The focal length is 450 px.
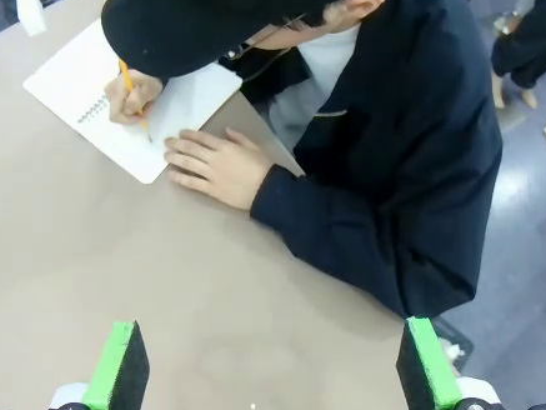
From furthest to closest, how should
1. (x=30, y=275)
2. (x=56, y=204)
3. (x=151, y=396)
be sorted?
1. (x=56, y=204)
2. (x=30, y=275)
3. (x=151, y=396)

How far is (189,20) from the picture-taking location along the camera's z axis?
34.2cm

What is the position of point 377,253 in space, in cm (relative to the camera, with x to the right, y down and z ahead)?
(11.7, 5.3, 49.7)

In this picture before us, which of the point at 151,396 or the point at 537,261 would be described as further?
the point at 537,261

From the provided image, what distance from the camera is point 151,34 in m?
0.357

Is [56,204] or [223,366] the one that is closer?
[223,366]

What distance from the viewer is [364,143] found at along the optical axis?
0.548 m

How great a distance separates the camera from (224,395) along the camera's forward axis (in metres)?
0.492

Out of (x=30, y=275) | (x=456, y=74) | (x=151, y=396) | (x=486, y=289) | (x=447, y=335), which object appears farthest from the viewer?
(x=486, y=289)

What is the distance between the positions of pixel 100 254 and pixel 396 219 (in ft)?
1.190

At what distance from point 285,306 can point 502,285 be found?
1313 millimetres

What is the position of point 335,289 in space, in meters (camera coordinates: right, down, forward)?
(0.077, 0.105, 0.555)

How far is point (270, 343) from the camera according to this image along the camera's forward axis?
52.1cm

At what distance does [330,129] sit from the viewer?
60.0 cm

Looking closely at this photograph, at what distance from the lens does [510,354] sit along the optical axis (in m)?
1.428

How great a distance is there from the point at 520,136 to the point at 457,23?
166.0 cm

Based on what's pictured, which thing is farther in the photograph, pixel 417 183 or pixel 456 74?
pixel 417 183

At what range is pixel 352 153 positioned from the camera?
57.7 cm

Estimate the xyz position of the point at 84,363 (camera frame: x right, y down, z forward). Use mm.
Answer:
(-227, 183, 487)

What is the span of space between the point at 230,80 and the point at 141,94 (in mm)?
152

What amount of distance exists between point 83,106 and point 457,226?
0.528m

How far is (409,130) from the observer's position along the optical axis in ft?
1.579

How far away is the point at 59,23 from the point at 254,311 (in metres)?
0.574
